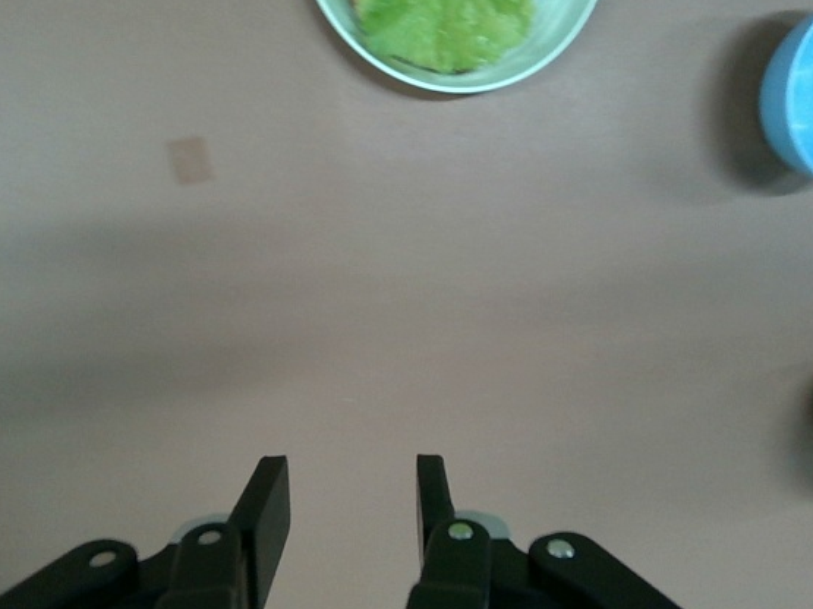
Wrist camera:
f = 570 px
In the pointing direction, the distance still to close between the jaws and the blue bowl at (804,104) is 268 mm.
With respect to the fingers, the blue bowl at (804,104) is located on the right.
